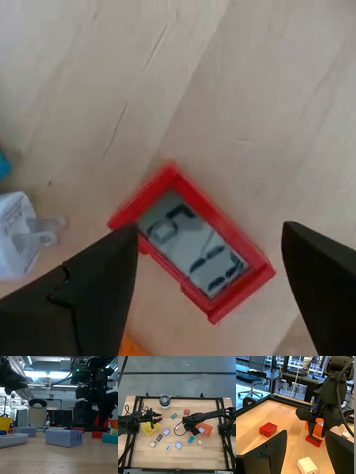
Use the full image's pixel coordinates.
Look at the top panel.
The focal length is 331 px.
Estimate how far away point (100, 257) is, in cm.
7.8
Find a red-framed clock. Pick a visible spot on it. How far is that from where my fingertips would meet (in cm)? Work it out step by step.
Where the fingertips would meet: at (215, 237), depth ≈ 10.9 cm
Red-framed clock: at (192, 253), depth ≈ 13.8 cm
Forward = object depth - fingertip depth = 13.8 - 10.9 = 2.9 cm
Right of the fingertips ≈ -0.6 cm
Down from the fingertips ≈ 1.2 cm
Total distance = sqrt(forward^2 + right^2 + down^2) = sqrt(2.9^2 + (-0.6)^2 + 1.2^2) = 3.2 cm
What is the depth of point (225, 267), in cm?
13.9
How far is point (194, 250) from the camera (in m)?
0.138
